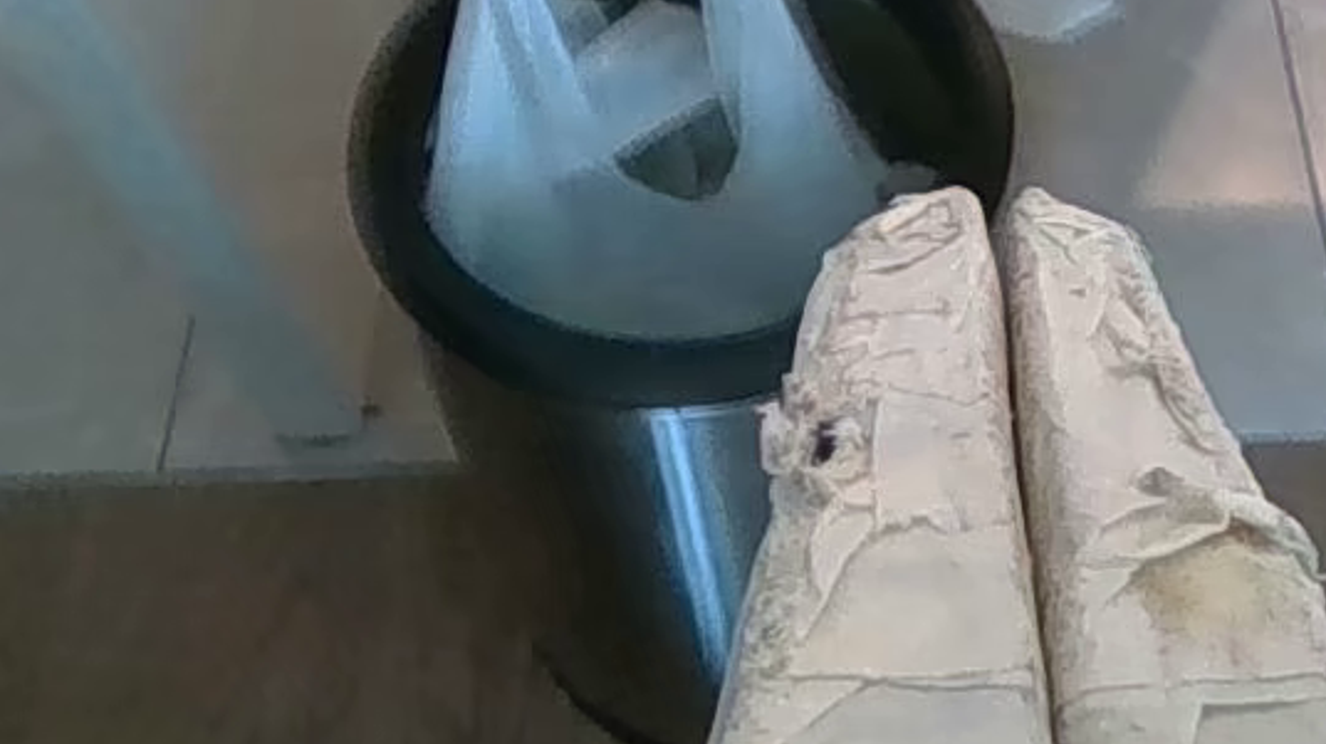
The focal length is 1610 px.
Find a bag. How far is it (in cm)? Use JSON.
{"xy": [656, 179], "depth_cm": 54.3}
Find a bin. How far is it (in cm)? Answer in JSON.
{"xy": [602, 426], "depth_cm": 46.3}
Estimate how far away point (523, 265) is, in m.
0.515
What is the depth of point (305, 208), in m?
0.752
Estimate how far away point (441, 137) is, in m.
0.496
